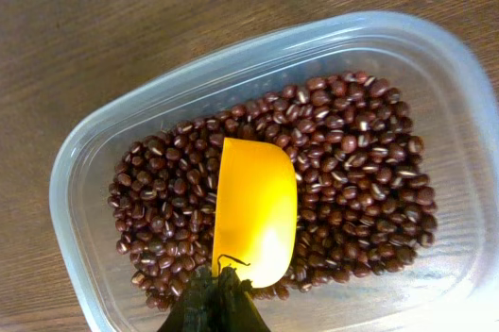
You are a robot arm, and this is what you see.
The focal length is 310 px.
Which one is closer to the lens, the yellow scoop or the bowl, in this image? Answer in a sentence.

Of the bowl and the yellow scoop, the one nearer the lens is the yellow scoop.

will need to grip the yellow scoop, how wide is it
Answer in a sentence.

From the image, the width of the yellow scoop is estimated at 30 mm.

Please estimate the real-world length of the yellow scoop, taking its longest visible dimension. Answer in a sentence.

The physical length of the yellow scoop comes to roughly 52 mm.

